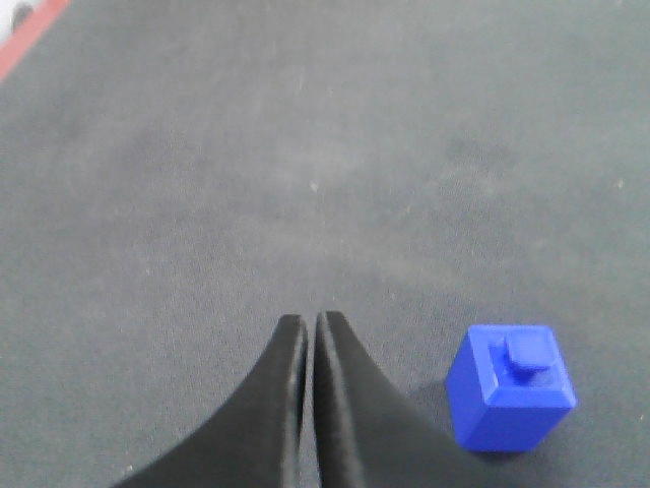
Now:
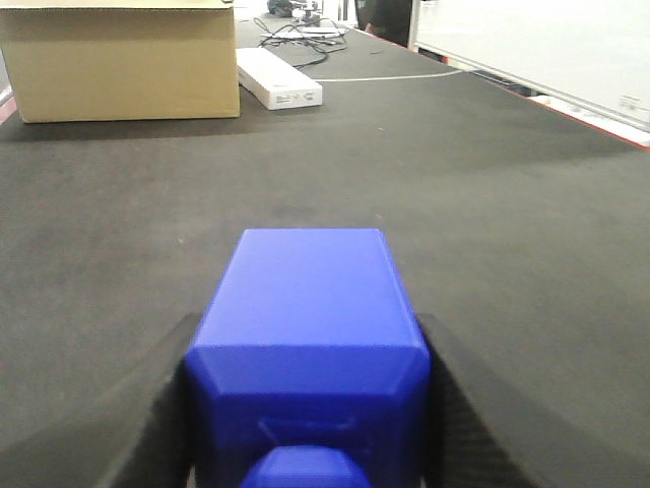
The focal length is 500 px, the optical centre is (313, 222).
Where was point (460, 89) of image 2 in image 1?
out of view
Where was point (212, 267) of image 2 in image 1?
[355, 248]
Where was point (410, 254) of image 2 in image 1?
out of view
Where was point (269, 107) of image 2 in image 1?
out of view
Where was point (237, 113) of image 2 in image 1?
out of view
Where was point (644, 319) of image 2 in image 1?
out of view
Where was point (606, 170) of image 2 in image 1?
out of view
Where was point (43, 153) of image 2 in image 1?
[154, 2]
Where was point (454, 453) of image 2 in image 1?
on the gripper
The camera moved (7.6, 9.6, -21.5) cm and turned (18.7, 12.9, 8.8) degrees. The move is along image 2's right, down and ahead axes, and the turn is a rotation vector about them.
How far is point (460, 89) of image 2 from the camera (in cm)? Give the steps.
In image 1: out of view, so can't triangulate
Depth: about 136.9 cm
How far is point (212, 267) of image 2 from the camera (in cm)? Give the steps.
In image 1: (355, 248)
Lens distortion: small
Without the rotation = (355, 248) rotated by (-18.7, -12.9, -8.8) degrees = (257, 423)
Shift in y = 423 - 267 = 156 px
Pixels from centre = 423 - 222 = 201 px
Depth = (focal length * move down - pixels from centre * move ahead) / shift = (500 * 9.6 - 201 * (-21.5)) / 156 = (4800 - (-4321.5)) / 156 = 9121.5 / 156 = 58.5 cm
